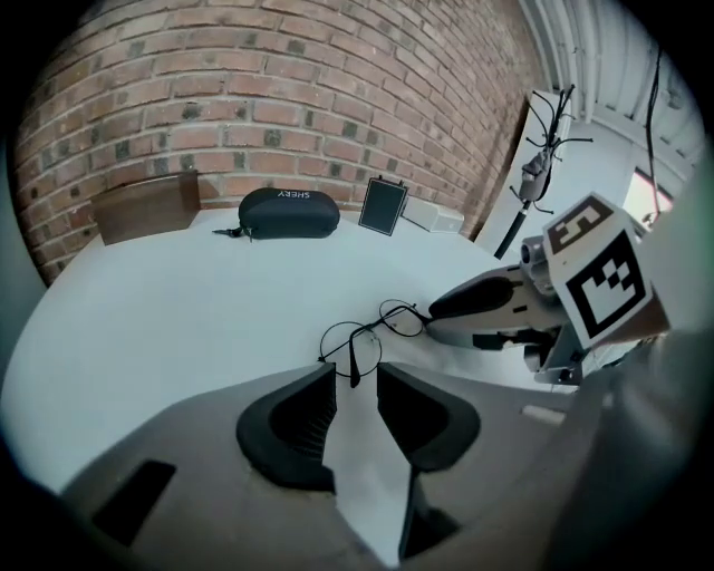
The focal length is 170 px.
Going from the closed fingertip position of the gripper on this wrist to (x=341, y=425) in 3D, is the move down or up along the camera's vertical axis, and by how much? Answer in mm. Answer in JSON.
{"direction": "down", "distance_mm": 45}

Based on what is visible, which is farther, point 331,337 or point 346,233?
point 346,233

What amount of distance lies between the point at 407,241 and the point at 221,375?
422 millimetres

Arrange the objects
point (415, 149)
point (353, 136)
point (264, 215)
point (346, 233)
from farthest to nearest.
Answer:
point (415, 149), point (353, 136), point (346, 233), point (264, 215)

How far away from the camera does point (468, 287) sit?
0.169 m

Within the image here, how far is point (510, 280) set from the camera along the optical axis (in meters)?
0.129

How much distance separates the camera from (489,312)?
0.121 metres

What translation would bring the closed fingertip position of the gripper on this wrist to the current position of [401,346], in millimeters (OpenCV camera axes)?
(36, 12, 47)

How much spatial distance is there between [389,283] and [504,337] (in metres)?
0.155

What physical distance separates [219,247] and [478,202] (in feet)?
4.353

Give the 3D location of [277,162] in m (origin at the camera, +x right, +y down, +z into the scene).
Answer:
(-0.193, -0.288, 0.336)

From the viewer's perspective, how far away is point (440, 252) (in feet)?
1.339

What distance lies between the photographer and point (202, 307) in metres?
0.130

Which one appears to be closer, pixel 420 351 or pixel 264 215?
pixel 420 351

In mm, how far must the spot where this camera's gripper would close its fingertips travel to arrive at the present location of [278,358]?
71

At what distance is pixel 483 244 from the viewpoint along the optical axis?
103.9cm

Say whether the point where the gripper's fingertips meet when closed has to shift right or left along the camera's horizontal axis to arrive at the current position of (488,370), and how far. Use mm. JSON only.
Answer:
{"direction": "right", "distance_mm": 142}

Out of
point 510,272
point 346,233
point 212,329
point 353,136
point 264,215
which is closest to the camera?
point 212,329

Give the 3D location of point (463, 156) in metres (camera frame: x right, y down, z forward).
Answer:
(0.505, -0.589, 0.610)

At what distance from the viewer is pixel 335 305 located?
7.10 inches

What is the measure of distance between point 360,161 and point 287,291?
45.9 cm

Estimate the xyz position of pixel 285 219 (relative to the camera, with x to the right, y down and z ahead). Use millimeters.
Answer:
(-110, -94, 237)

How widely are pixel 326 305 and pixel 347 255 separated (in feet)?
0.386

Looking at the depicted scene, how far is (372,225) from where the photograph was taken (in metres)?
0.397

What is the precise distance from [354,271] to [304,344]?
0.131m

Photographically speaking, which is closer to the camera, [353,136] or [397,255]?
[397,255]

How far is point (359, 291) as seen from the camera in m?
0.208
